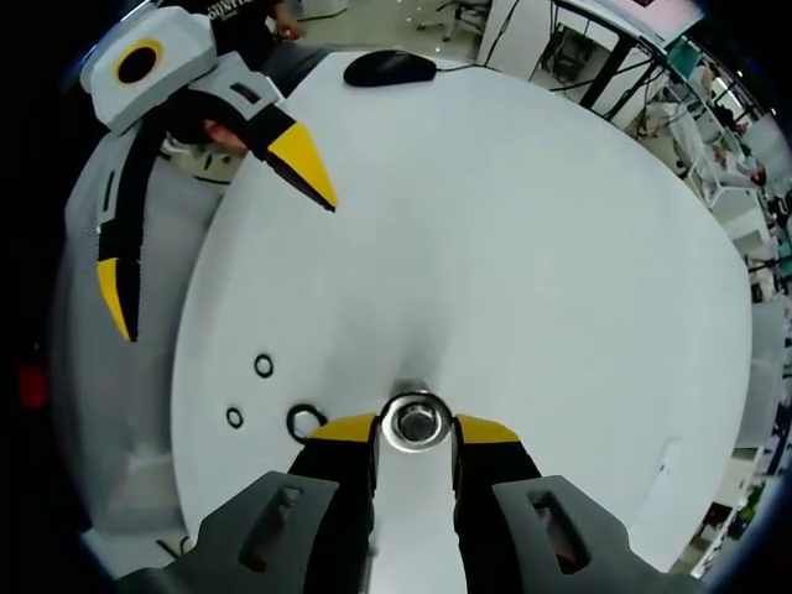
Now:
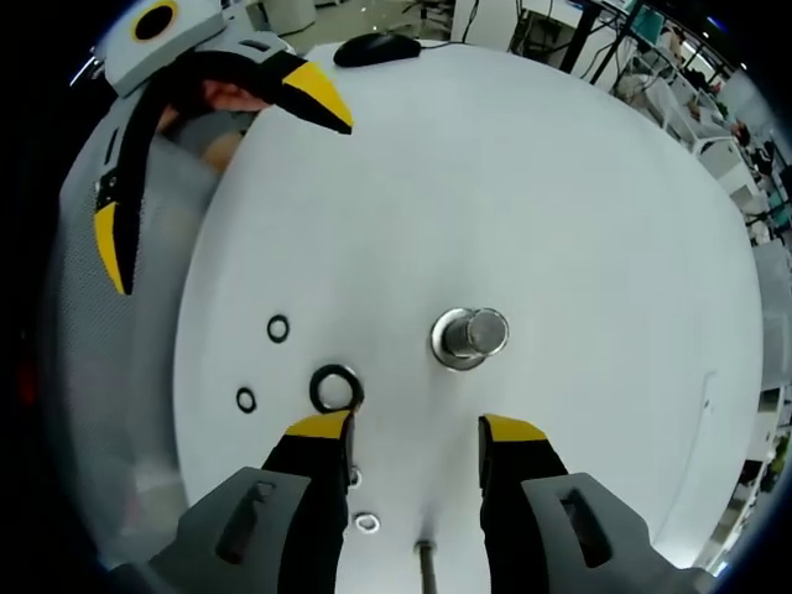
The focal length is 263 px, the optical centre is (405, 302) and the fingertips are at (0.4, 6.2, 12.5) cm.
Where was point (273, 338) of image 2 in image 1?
[260, 373]
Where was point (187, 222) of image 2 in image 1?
[187, 241]
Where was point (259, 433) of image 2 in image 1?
[245, 448]
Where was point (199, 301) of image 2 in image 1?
[198, 323]
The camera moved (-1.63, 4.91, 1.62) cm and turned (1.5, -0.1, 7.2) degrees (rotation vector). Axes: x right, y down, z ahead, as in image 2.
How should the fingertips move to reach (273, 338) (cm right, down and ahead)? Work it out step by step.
In image 1: (260, 373)
Lens distortion: too large to triangulate
Depth by eye ≈ 16.1 cm
Right of the camera ≈ -8.9 cm
Down from the camera ≈ 2.4 cm
Offset = (right, down, depth) − fingertips = (-8.9, 2.4, 16.1) − (0.4, 6.2, 12.5) = (-9.3, -3.8, 3.6) cm
Between the fingers? no
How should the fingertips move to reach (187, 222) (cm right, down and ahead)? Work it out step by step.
In image 1: (187, 241)
Lens distortion: too large to triangulate
Depth by eye ≈ 17.4 cm
Right of the camera ≈ -20.4 cm
Down from the camera ≈ -7.5 cm
Offset = (right, down, depth) − fingertips = (-20.4, -7.5, 17.4) − (0.4, 6.2, 12.5) = (-20.8, -13.7, 4.9) cm
Between the fingers? no
